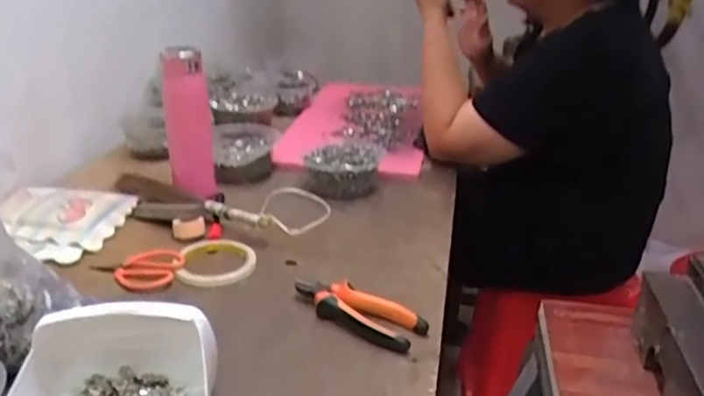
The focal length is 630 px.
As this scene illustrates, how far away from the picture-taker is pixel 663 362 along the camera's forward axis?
0.61 meters

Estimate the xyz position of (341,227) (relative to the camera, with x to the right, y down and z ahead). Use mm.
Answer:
(-14, 40, 851)

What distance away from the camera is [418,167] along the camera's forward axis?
3.546 feet

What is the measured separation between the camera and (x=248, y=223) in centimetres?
82.4

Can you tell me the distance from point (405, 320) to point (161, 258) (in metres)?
0.31

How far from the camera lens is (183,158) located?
0.94 metres

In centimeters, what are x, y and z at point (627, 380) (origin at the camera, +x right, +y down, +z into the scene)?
(28.5, 18.9, 65.2)

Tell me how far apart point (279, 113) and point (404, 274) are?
2.178ft

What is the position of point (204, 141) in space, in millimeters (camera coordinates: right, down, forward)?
(-215, -82, 919)

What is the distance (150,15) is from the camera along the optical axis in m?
1.28

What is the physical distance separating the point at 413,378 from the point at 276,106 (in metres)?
0.79

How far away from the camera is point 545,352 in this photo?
69.4 cm

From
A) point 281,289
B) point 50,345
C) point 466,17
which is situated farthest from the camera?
point 466,17

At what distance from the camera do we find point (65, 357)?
0.54 meters

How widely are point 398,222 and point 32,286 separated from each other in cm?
46.6

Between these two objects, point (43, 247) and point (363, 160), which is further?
point (363, 160)

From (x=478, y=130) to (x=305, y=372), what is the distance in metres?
0.67

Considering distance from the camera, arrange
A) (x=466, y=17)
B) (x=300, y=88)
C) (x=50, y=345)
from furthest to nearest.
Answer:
(x=300, y=88) > (x=466, y=17) > (x=50, y=345)

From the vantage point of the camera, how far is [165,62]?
0.87 metres

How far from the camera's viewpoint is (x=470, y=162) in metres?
1.17

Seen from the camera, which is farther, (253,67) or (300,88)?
(253,67)

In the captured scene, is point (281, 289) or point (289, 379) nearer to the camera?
point (289, 379)

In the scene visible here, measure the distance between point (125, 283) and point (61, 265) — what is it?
0.11 meters
